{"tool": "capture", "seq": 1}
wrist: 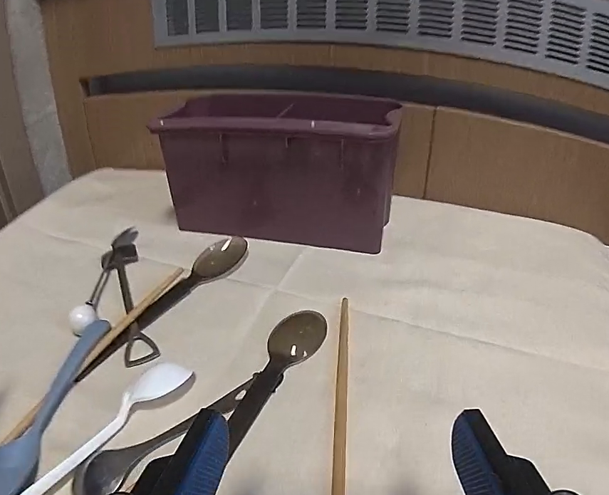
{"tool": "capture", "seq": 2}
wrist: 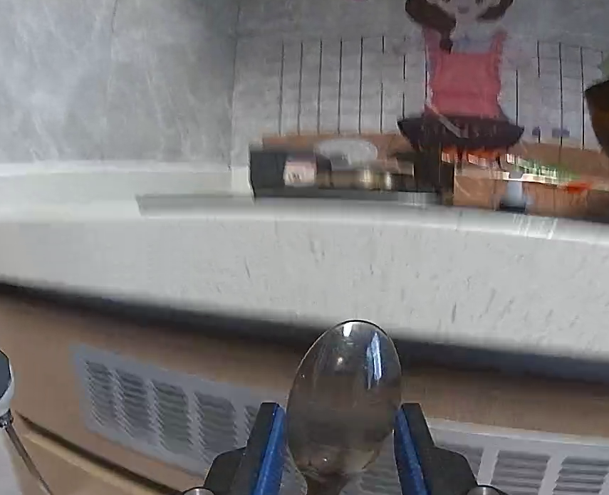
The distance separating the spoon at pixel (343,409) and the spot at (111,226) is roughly 19.4 centimeters.
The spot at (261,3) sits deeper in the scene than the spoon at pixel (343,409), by 71.3 centimeters.
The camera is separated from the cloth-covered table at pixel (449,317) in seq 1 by 27.4 centimeters.
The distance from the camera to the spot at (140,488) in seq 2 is 32.2 centimeters.
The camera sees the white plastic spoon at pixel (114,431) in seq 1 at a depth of 20.6 centimeters.
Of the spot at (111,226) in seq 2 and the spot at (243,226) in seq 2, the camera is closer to the spot at (243,226) in seq 2.
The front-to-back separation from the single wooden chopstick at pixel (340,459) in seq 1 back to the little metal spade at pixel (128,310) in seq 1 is 9.6 centimeters.
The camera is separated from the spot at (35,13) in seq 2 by 42.2 centimeters.
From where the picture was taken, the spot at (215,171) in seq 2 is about 85.4 centimeters away.
